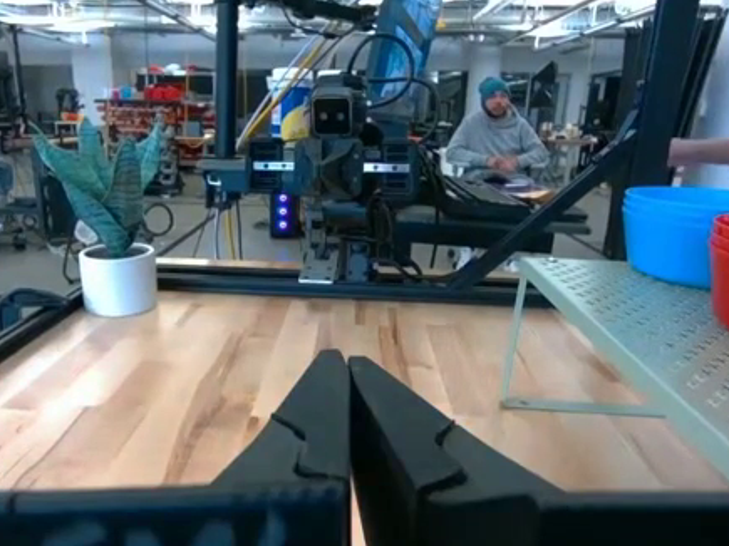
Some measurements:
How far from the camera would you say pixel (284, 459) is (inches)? 2.5 inches
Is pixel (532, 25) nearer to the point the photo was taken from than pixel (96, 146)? no
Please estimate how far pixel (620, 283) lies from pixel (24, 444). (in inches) 17.7 inches
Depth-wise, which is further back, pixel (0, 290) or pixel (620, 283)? pixel (0, 290)
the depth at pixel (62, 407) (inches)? 15.1 inches
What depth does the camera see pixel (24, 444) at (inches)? 13.4 inches
